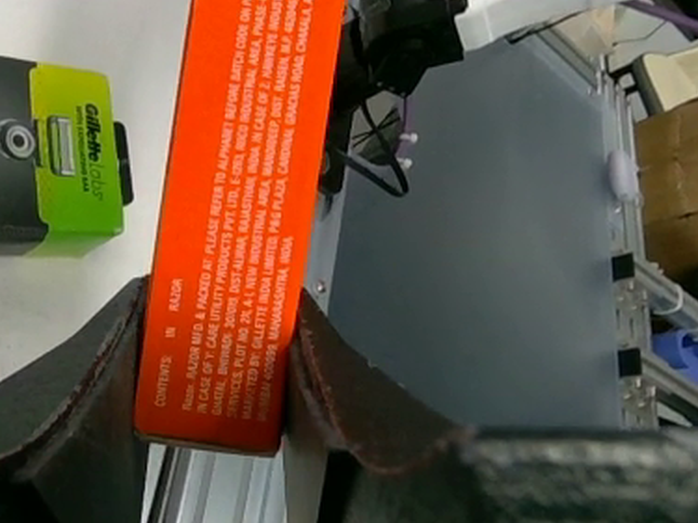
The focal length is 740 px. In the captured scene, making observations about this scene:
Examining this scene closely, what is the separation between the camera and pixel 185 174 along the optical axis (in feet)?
0.369

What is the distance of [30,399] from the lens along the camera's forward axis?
0.082 metres

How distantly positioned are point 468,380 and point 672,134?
0.855 metres

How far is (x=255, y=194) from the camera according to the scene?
0.114m

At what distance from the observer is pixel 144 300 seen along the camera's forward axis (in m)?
0.126

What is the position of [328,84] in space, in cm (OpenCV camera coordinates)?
(-0.3, -2.8, 11.4)

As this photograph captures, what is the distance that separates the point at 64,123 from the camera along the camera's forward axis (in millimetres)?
379

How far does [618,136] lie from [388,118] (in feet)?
1.525

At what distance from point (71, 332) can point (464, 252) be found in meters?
0.401

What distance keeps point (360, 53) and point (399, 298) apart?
8.03 inches

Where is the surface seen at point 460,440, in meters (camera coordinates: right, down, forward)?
(0.006, 0.009, 0.041)

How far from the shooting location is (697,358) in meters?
0.982

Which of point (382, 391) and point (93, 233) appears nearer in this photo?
point (382, 391)

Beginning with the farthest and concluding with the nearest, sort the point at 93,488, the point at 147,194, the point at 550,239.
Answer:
the point at 550,239 → the point at 147,194 → the point at 93,488

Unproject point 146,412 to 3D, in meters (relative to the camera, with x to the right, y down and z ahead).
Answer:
(-0.033, 0.024, 0.117)

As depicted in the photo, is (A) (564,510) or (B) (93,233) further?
(B) (93,233)

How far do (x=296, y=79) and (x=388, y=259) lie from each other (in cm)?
51.4

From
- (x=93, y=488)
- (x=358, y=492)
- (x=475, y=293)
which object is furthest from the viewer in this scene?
(x=475, y=293)

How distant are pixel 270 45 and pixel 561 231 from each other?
2.535 ft

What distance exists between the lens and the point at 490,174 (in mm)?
775

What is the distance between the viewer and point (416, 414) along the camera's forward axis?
86mm

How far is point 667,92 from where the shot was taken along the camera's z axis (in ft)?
7.579

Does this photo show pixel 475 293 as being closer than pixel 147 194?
No
